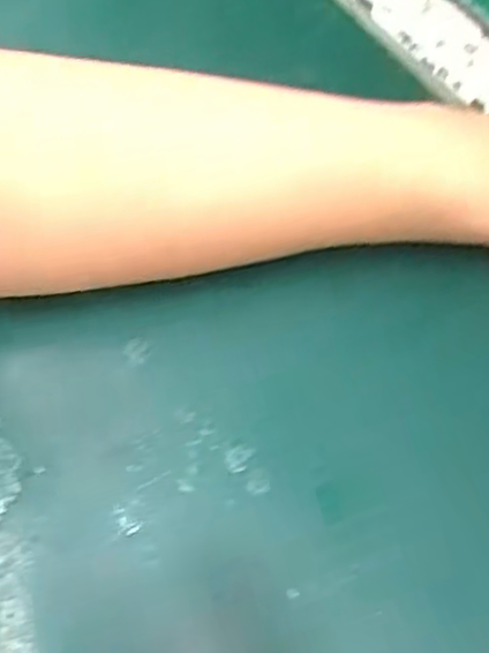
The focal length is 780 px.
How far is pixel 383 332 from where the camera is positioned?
281mm

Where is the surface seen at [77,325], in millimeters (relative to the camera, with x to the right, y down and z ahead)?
(-62, 0, 289)

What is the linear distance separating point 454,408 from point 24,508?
0.152m

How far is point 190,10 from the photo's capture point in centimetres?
49.1

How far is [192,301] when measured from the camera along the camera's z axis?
0.950ft

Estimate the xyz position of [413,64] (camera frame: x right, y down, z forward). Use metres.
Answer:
(0.076, -0.117, 0.347)

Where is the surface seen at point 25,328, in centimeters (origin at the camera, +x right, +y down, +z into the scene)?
(-8.1, 0.1, 28.9)

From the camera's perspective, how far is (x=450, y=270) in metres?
0.287

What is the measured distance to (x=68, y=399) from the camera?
275 mm

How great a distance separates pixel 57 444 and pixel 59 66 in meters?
0.128

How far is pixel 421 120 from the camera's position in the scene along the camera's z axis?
0.274 meters

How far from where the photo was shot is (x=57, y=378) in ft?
0.913

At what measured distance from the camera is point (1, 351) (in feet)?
0.929

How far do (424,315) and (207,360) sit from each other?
0.263 ft

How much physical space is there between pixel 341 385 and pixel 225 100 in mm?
108

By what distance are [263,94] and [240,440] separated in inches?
4.75

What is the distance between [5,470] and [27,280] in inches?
2.55

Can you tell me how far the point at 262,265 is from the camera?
0.954 feet
